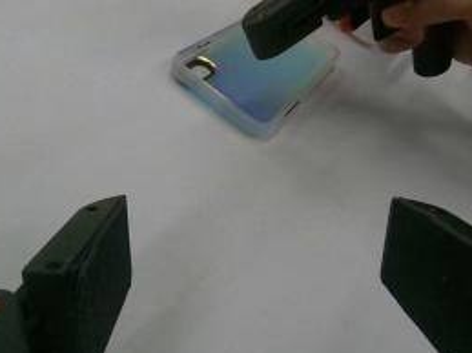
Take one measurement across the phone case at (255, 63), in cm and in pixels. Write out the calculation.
Physical size ~ 7.8 cm
Opposite edges: (216, 33), (301, 99)
Size in the image = sqrt((301 - 216)**2 + (99 - 33)**2) = 108 px
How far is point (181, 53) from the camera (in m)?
0.258
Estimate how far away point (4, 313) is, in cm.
6.4
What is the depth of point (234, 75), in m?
0.263
